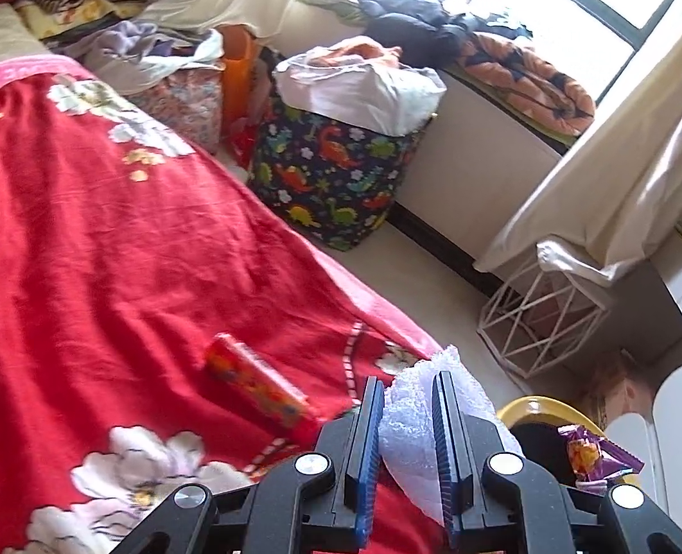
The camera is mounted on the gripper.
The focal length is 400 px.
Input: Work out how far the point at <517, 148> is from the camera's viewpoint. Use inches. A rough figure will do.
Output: 48 inches.
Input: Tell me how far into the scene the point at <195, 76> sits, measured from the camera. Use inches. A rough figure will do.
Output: 44 inches.
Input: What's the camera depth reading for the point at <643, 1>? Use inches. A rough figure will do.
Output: 46 inches.
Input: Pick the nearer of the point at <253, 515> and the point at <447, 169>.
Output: The point at <253, 515>.
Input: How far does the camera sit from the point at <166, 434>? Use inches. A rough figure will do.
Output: 8 inches.
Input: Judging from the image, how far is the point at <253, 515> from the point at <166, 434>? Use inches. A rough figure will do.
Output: 7 inches.
